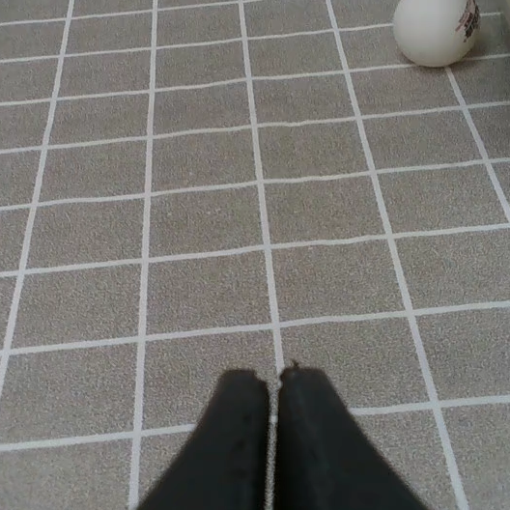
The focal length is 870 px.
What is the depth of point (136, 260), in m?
0.33
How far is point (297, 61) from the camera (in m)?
0.43
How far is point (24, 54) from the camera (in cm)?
44.8
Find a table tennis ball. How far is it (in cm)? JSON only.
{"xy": [436, 22], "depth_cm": 40.0}
